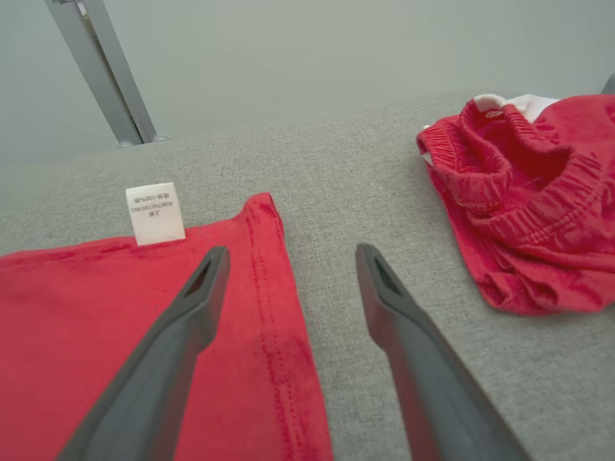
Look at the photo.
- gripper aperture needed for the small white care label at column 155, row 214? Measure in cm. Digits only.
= 2.7
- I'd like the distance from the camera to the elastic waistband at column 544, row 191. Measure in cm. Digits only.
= 13.3
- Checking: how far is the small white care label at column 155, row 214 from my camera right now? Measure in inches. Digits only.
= 6.9
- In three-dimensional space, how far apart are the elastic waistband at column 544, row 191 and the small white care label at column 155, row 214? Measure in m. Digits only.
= 0.187
